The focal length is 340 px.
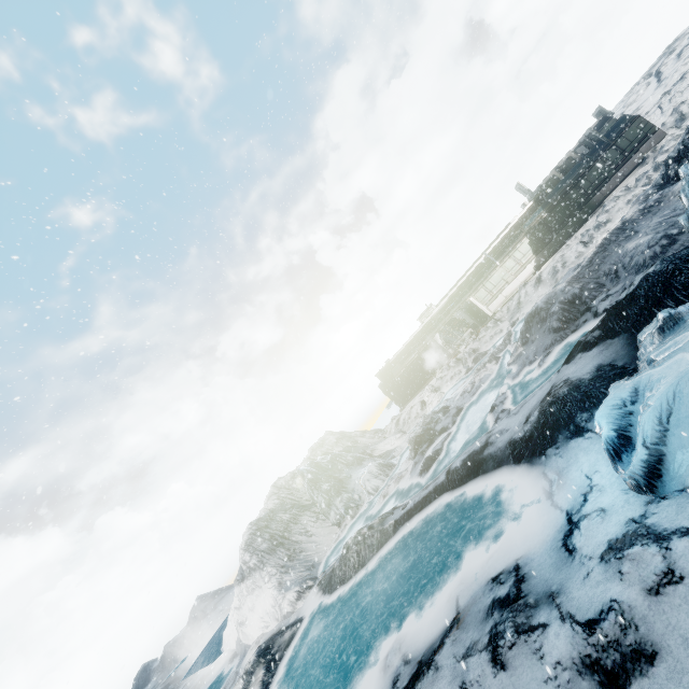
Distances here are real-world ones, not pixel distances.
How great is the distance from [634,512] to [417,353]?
31.5m

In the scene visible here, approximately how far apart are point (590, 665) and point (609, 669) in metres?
0.28

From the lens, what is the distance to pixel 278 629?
61.6 ft

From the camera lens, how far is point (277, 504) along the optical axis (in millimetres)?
30438

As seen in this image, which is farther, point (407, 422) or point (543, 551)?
point (407, 422)

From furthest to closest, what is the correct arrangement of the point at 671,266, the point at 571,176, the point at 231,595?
the point at 231,595, the point at 571,176, the point at 671,266

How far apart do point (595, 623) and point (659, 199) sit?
1958cm

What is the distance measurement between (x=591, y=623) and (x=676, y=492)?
8.53ft

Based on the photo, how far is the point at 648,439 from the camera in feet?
21.8

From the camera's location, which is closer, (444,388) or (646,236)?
(646,236)

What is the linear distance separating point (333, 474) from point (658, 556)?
1051 inches

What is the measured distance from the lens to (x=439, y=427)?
22000 millimetres

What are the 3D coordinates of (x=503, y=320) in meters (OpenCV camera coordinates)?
(14.09, -2.15, 30.58)

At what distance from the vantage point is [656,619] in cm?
461

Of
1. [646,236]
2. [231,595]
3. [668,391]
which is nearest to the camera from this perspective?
[668,391]

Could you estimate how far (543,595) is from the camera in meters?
6.45

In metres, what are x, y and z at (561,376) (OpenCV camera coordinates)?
(7.80, 1.14, 12.39)

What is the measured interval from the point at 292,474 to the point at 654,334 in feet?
100

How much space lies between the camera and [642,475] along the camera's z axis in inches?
250

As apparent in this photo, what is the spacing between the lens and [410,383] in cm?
3819

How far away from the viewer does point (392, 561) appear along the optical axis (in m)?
14.4

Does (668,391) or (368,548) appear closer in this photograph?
(668,391)

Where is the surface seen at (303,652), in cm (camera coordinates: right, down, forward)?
(-181, 1348, 1505)
